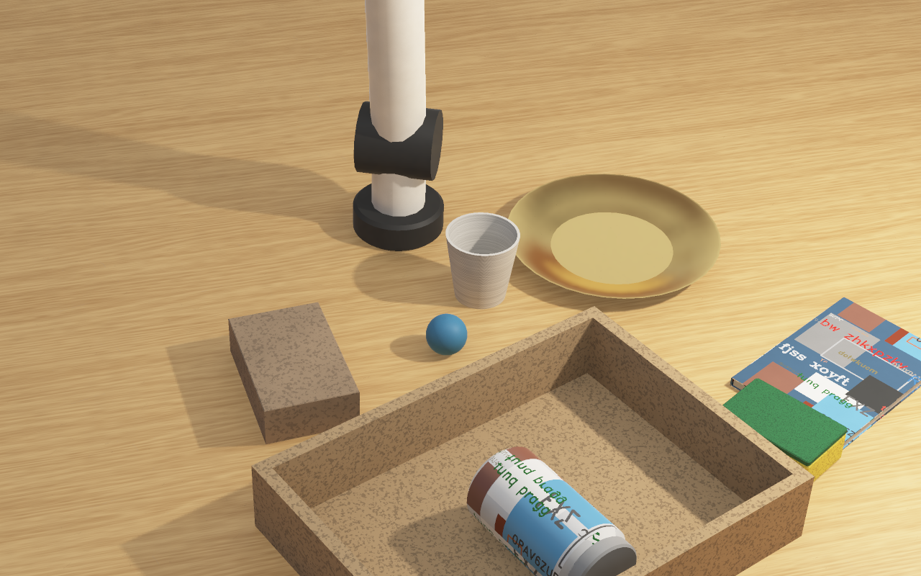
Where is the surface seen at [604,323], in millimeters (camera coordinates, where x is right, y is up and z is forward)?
(142, -35, 1649)

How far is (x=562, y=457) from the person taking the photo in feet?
5.246

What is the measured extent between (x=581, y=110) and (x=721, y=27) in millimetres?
310

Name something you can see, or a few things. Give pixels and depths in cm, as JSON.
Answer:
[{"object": "sponge", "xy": [790, 425], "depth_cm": 159.2}, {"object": "plate", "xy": [614, 236], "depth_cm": 189.0}]

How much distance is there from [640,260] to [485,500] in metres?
0.476

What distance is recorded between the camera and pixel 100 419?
1626 mm

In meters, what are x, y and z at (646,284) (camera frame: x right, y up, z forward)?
(0.202, 0.004, 1.814)

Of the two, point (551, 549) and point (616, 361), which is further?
point (616, 361)

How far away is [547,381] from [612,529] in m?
0.269

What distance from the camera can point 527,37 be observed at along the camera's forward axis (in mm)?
2260

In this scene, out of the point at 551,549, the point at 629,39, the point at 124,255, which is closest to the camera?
the point at 551,549

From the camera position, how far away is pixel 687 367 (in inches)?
67.58

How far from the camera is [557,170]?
2003 millimetres

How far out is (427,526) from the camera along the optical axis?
59.86 inches

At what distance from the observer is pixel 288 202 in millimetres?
1931

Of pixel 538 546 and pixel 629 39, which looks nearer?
pixel 538 546

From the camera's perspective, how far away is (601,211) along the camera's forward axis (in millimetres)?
1929

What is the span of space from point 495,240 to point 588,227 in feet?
0.504
